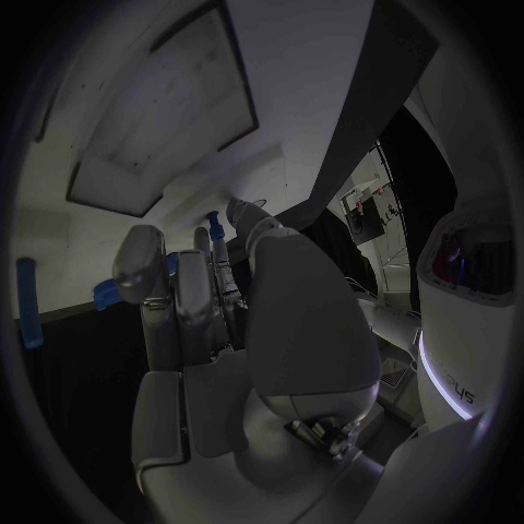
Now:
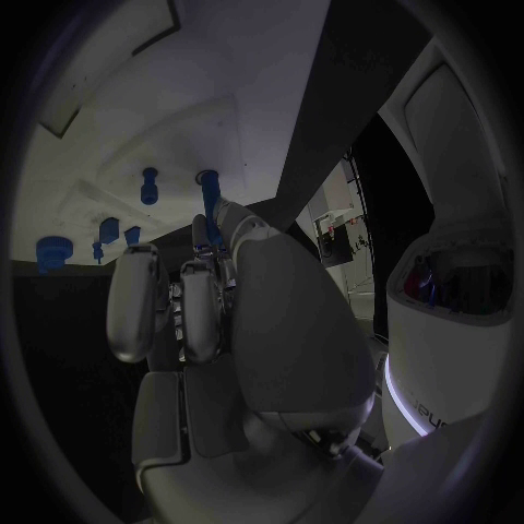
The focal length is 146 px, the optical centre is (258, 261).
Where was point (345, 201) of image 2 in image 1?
[370, 173]
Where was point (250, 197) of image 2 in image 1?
[287, 205]
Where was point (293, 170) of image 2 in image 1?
[324, 176]
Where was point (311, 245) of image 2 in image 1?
[341, 224]
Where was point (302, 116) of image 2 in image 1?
[333, 140]
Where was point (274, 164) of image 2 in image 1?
[309, 177]
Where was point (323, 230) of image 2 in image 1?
[351, 207]
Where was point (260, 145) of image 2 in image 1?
[299, 169]
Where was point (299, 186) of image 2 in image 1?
[329, 184]
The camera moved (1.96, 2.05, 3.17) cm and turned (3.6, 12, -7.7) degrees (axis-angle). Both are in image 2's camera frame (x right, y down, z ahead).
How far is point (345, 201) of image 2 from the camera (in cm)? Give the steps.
Match in image 1: (370, 173)
Lens distortion: too large to triangulate
Depth by eye ≈ 143.9 cm
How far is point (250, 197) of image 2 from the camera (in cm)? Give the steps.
Match in image 1: (287, 205)
Lens distortion: too large to triangulate
Depth by eye ≈ 20.5 cm
